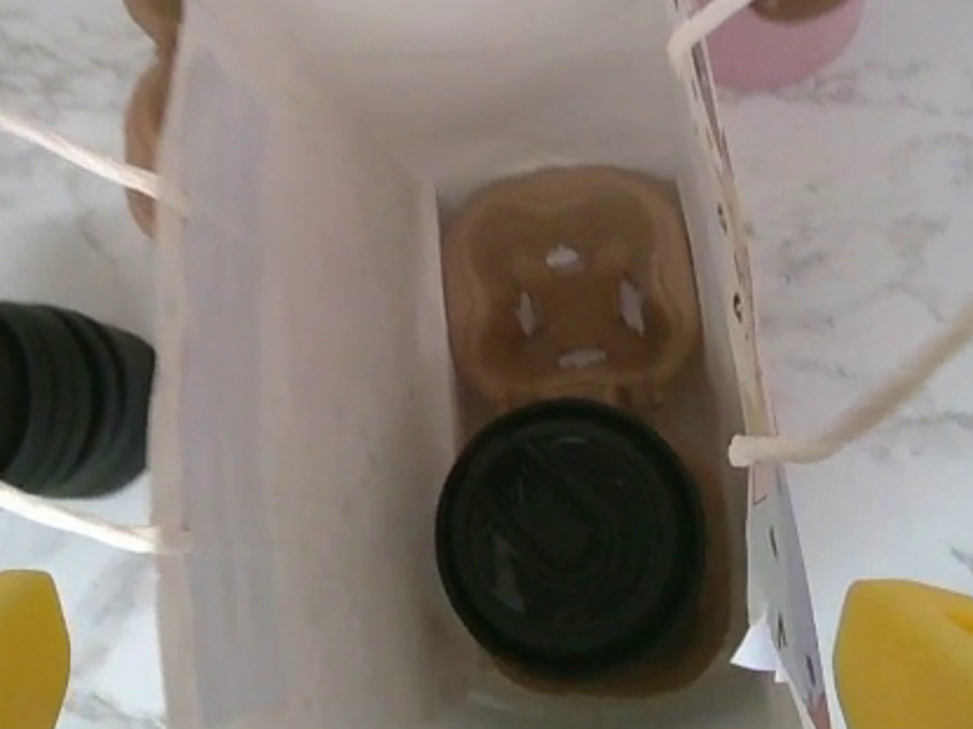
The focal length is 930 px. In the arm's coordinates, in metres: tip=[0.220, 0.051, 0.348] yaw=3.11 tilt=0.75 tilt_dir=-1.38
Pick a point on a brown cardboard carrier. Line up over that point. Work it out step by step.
Brown cardboard carrier: at (566, 298)
Going straight down, the gripper lands at: (586, 576)
Gap right in the image ≈ -0.013 m
Gap up in the image ≈ 0.124 m
Image right, in the arm's axes = (cos(yaw), sin(yaw)) = (cos(3.11), sin(3.11)) = (-1.000, 0.032)
Image up, in the arm's axes = (-sin(yaw), cos(yaw)) = (-0.032, -1.000)
Move = gap right · image right + gap up · image up = -0.013 · (-1.000, 0.032) + 0.124 · (-0.032, -1.000) = (0.009, -0.124) m
New position = tip + move = (0.220, 0.051) + (0.009, -0.124) = (0.229, -0.073) m
Distance to move = √(0.009² + (-0.124)²) = 0.124 m
Already lined up (within 0.02 m)? 0.124 ≥ 0.02, so no
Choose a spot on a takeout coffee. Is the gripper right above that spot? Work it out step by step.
Takeout coffee: at (566, 535)
Going straight down, the gripper lands at: (586, 576)
Gap right in the image ≈ -0.005 m
Gap up in the image ≈ 0.013 m
Image right, in the arm's axes = (cos(yaw), sin(yaw)) = (cos(3.11), sin(3.11)) = (-1.000, 0.032)
Image up, in the arm's axes = (-sin(yaw), cos(yaw)) = (-0.032, -1.000)
Move = gap right · image right + gap up · image up = -0.005 · (-1.000, 0.032) + 0.013 · (-0.032, -1.000) = (0.005, -0.013) m
New position = tip + move = (0.220, 0.051) + (0.005, -0.013) = (0.225, 0.038) m
Distance to move = √(0.005² + (-0.013)²) = 0.014 m
Lined up (within 0.02 m)? 0.014 < 0.02, so yes
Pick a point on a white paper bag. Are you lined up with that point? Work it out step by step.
White paper bag: at (294, 280)
Going straight down, the gripper lands at: (586, 576)
Gap right in the image ≈ -0.075 m
Gap up in the image ≈ 0.082 m
Image right, in the arm's axes = (cos(yaw), sin(yaw)) = (cos(3.11), sin(3.11)) = (-1.000, 0.032)
Image up, in the arm's axes = (-sin(yaw), cos(yaw)) = (-0.032, -1.000)
Move = gap right · image right + gap up · image up = -0.075 · (-1.000, 0.032) + 0.082 · (-0.032, -1.000) = (0.072, -0.084) m
New position = tip + move = (0.220, 0.051) + (0.072, -0.084) = (0.292, -0.033) m
Distance to move = √(0.072² + (-0.084)²) = 0.111 m
Lined up (within 0.02 m)? 0.111 ≥ 0.02, so no
